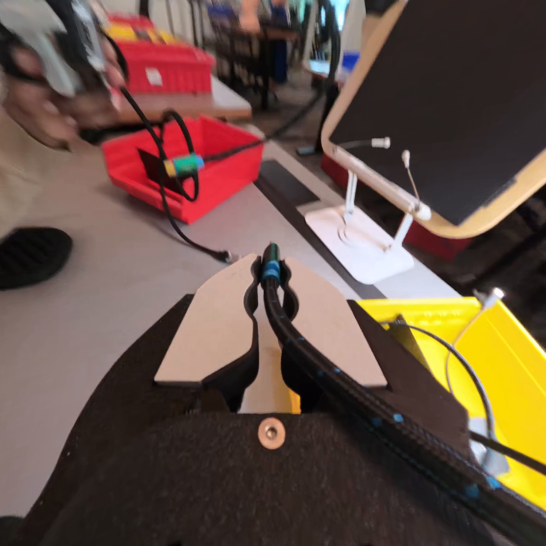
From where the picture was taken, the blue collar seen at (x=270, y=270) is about eleven centimetres away.
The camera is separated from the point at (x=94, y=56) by eighteen centimetres.
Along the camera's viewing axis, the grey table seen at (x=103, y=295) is thirty-six centimetres out.
